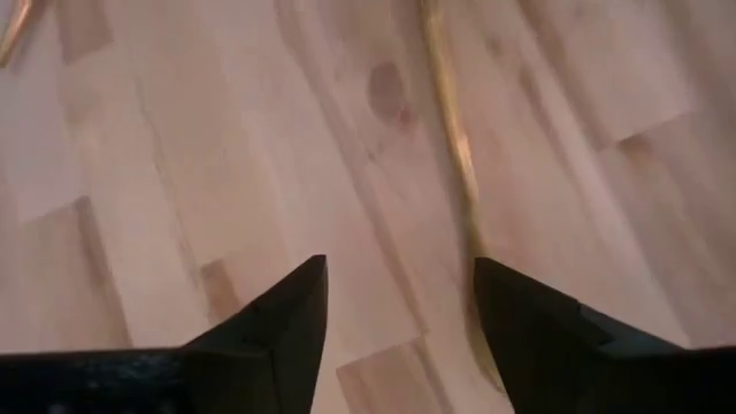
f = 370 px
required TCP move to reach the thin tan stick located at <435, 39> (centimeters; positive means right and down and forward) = [1.5, -6.7, 8.4]
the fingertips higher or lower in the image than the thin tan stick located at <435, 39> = lower
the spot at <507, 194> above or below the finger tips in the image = above
